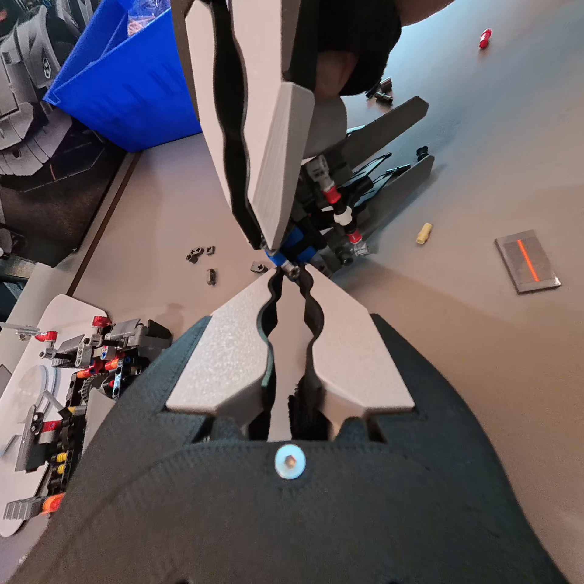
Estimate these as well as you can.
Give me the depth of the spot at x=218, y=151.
about 11.4 cm
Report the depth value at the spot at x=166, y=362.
about 7.5 cm
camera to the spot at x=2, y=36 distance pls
about 28.3 cm
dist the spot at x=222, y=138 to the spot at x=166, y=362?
about 9.6 cm
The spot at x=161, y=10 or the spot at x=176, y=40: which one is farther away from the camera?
the spot at x=161, y=10
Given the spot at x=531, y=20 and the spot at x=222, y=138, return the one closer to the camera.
the spot at x=222, y=138
